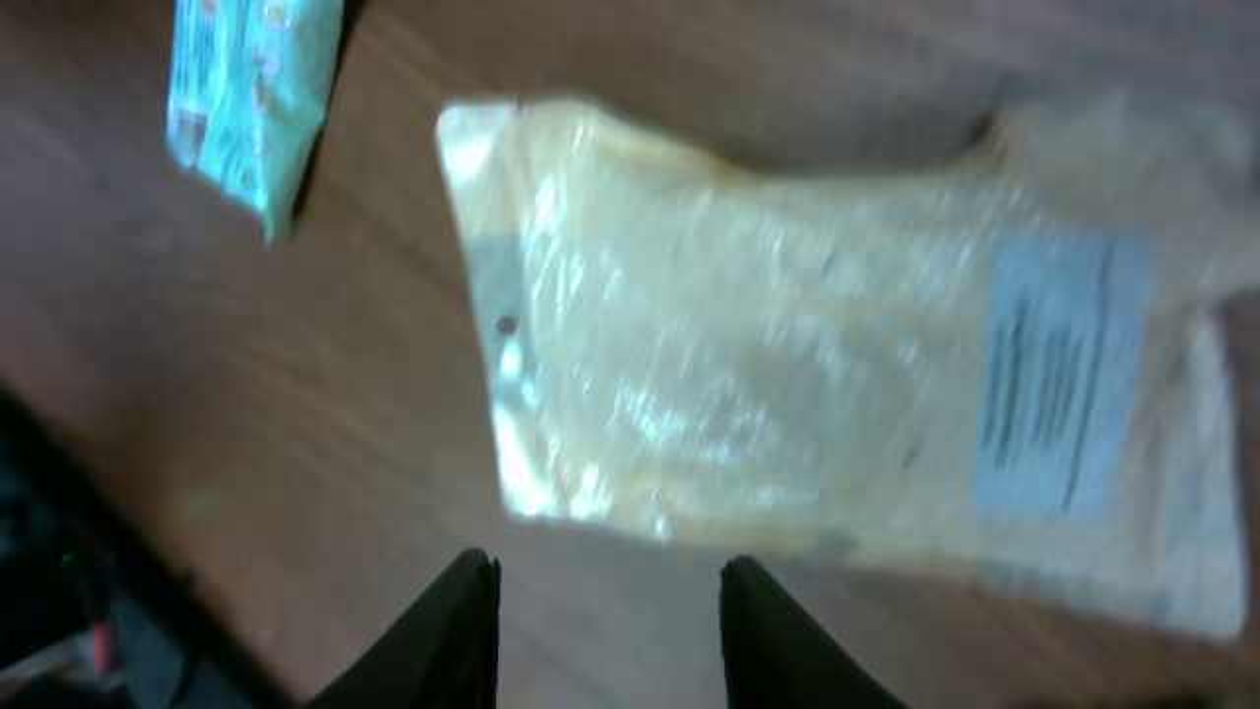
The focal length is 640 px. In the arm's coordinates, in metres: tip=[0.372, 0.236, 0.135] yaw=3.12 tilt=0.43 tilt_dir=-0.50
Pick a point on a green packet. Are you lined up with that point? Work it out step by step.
Green packet: pixel (256, 46)
Going straight down, the gripper lands at: (780, 365)
Gap right in the picture ≈ -0.209 m
Gap up in the picture ≈ 0.116 m
Picture right, in the arm's axes = (cos(yaw), sin(yaw)) = (cos(3.12), sin(3.12)) = (-1.000, 0.022)
Picture up, in the arm's axes = (-sin(yaw), cos(yaw)) = (-0.022, -1.000)
Move = gap right × picture right + gap up × picture up = -0.209 × (-1.000, 0.022) + 0.116 × (-0.022, -1.000) = (0.206, -0.121) m
Target = tip + move = (0.372, 0.236) + (0.206, -0.121) = (0.578, 0.115) m
Distance to move = √(0.206² + (-0.121)²) = 0.239 m
Lined up (within 0.02 m)? 0.239 ≥ 0.02, so no
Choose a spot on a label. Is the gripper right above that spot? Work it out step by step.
Label: pixel (1070, 304)
Going straight down, the gripper lands at: (780, 365)
Gap right in the picture ≈ 0.080 m
Gap up in the picture ≈ 0.027 m
Picture right, in the arm's axes = (cos(yaw), sin(yaw)) = (cos(3.12), sin(3.12)) = (-1.000, 0.022)
Picture up, in the arm's axes = (-sin(yaw), cos(yaw)) = (-0.022, -1.000)
Move = gap right × picture right + gap up × picture up = 0.080 × (-1.000, 0.022) + 0.027 × (-0.022, -1.000) = (-0.081, -0.025) m
Target = tip + move = (0.372, 0.236) + (-0.081, -0.025) = (0.291, 0.211) m
Distance to move = √((-0.081)² + (-0.025)²) = 0.085 m
Lined up (within 0.02 m)? 0.085 ≥ 0.02, so no
